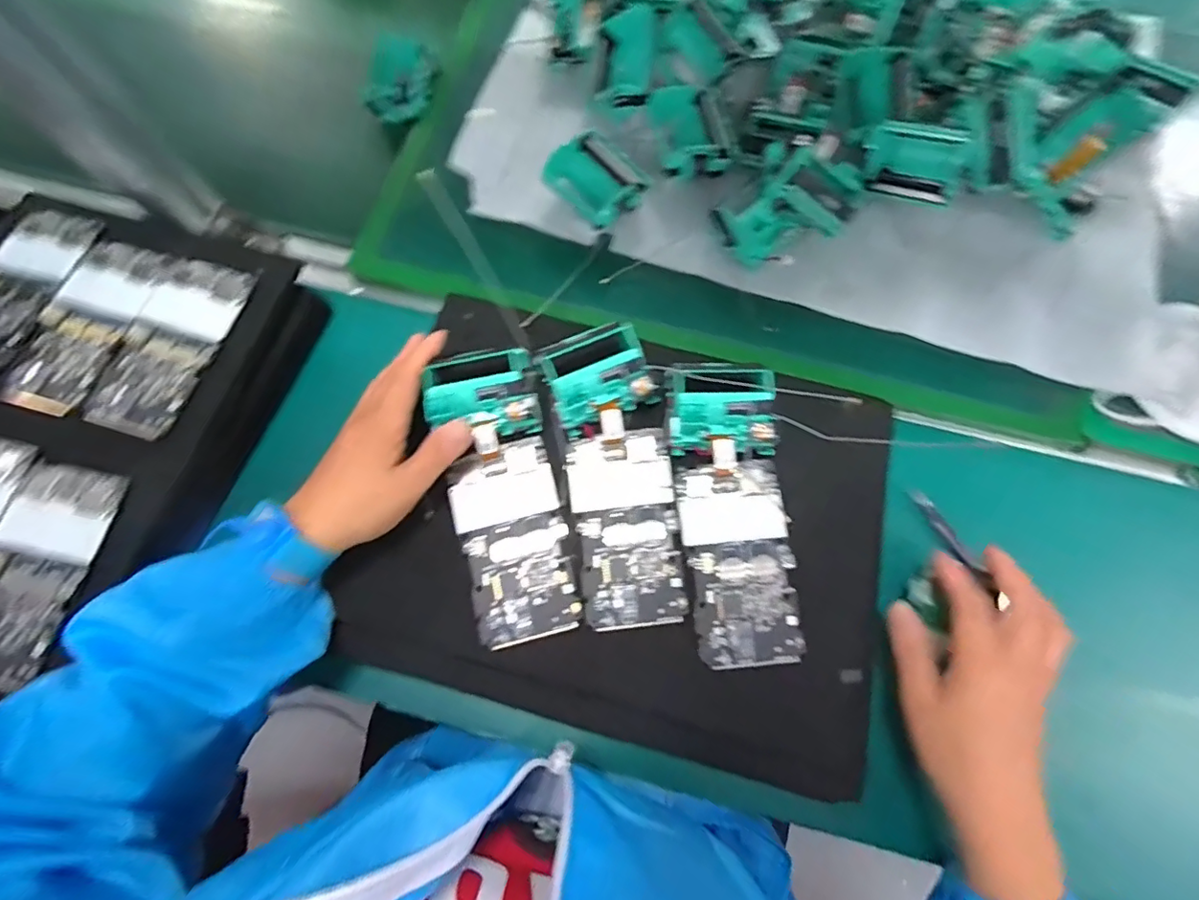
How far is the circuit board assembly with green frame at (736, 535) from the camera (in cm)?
35.1
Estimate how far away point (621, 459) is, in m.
0.336
